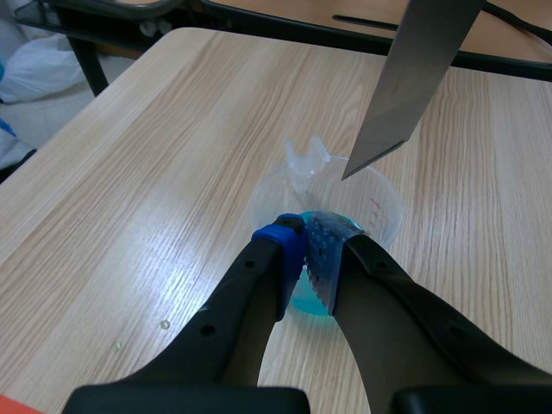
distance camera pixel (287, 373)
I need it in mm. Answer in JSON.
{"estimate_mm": 234}

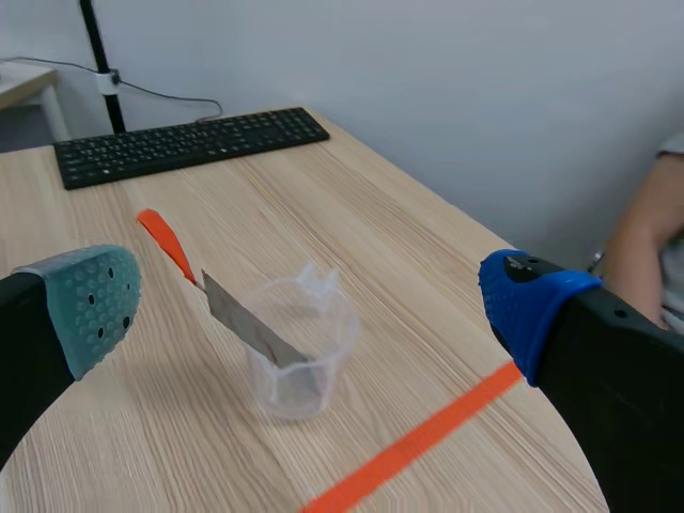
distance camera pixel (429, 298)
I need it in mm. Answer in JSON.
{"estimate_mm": 469}

